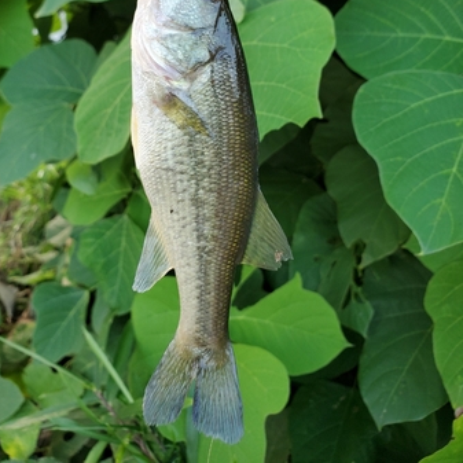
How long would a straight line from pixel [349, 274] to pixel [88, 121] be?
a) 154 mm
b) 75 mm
a
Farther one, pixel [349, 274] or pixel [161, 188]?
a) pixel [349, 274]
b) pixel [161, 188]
a
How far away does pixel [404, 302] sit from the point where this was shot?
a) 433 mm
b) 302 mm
a
